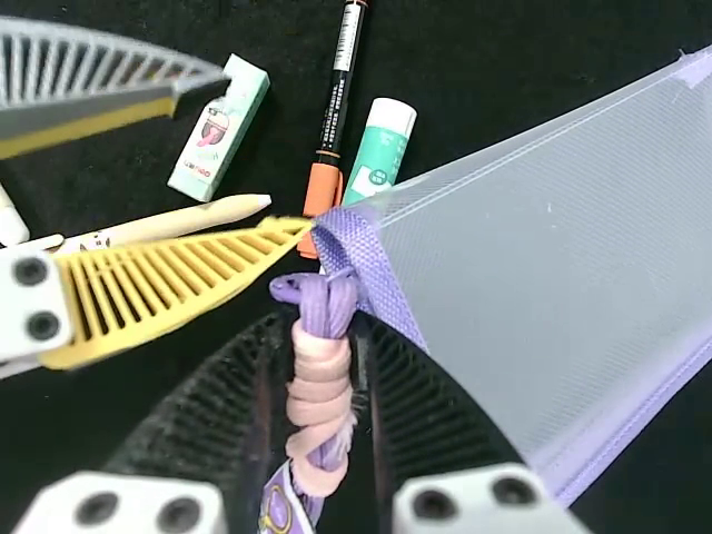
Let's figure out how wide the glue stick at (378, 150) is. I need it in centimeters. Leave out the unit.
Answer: 1.9
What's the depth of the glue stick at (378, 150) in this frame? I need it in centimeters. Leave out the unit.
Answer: 21.3
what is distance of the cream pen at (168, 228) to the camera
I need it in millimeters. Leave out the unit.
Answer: 215
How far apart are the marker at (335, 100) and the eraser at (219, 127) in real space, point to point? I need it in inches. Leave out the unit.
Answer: 2.0
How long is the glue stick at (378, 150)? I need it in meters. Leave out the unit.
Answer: 0.042
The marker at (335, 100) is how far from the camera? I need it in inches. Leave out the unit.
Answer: 8.7
